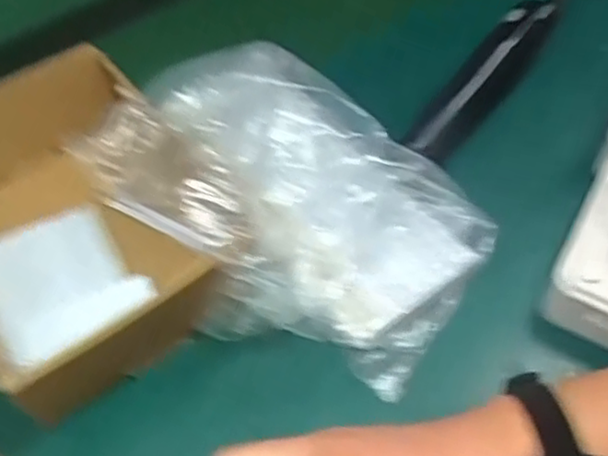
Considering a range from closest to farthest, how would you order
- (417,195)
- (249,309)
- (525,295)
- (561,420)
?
1. (561,420)
2. (249,309)
3. (417,195)
4. (525,295)

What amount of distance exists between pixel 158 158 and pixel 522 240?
1.362ft

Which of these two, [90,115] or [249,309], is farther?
[90,115]

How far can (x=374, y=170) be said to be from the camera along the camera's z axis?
476 millimetres

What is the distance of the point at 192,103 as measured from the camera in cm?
46.6

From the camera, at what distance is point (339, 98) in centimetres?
48.9

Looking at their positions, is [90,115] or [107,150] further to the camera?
[90,115]

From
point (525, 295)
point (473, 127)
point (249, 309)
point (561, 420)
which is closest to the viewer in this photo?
point (561, 420)

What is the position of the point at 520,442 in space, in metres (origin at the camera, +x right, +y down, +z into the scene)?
(0.106, 0.105, 0.348)

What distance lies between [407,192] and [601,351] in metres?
0.16

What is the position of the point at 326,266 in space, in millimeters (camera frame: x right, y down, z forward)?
(15, 26, 472)

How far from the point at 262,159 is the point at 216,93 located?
54 mm

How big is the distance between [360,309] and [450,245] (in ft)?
0.27

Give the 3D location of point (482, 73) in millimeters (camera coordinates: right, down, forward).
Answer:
(136, -118, 541)

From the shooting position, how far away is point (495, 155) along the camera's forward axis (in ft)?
2.14

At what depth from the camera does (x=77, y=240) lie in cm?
52.1

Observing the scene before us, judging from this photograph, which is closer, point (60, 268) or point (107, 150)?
point (107, 150)

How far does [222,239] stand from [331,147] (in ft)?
0.36

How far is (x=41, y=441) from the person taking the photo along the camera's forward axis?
442mm

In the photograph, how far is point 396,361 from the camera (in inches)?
17.61

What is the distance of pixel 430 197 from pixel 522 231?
0.27 m

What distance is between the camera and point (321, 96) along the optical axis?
495 mm

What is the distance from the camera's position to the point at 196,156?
0.45 meters
